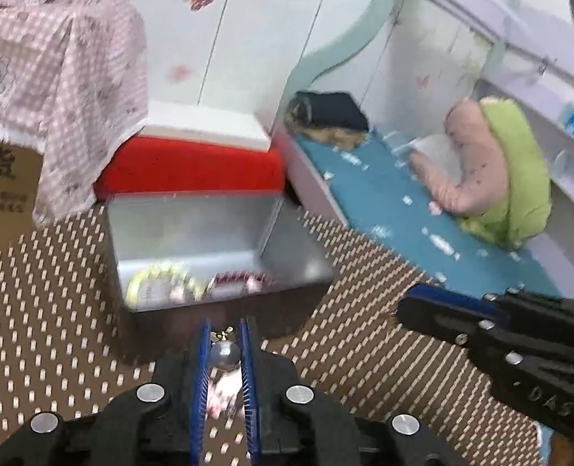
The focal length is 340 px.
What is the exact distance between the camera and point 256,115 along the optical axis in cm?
160.3

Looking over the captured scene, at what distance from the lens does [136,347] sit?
0.595ft

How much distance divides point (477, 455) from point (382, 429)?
0.254 metres

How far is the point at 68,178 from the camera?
25.87 inches

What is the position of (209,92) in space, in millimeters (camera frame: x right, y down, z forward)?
(-337, -644, 1459)

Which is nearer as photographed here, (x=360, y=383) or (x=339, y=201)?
(x=360, y=383)

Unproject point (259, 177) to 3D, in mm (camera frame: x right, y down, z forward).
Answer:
(-109, -228, 1412)

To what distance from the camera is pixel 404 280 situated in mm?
379

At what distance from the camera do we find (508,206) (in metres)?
1.236

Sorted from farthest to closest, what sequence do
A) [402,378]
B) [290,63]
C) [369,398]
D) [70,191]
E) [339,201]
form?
[290,63], [339,201], [70,191], [402,378], [369,398]

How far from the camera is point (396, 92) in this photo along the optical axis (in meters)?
1.698

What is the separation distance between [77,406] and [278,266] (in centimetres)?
19.3

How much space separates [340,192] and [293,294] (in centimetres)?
96.5

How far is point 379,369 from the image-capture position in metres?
0.268

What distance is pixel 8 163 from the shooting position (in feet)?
2.202

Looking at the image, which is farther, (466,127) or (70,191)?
(466,127)

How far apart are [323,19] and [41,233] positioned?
1536mm

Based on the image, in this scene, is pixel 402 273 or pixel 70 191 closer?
pixel 402 273

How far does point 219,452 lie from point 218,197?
0.181 metres

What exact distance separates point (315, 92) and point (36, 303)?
1495 millimetres

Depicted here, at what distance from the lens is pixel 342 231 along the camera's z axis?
0.409 metres

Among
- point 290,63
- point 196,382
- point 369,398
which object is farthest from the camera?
point 290,63

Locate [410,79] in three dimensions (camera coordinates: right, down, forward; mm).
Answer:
(695, -819, 1662)
